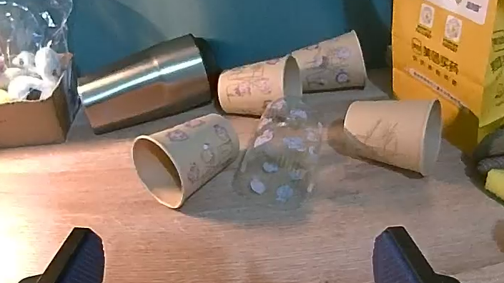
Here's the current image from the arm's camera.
> If the image were mistakenly rotated 180 degrees, which side of centre would the yellow standing pouch land on, right or left?
left
> Is a small leftward camera yaw a good way to centre the yellow standing pouch?
no
> Would the test x > width / 2 evaluate to true for the steel tumbler?
no
> Does the left side of the frame lie nearer to the steel tumbler than the right side does?
yes
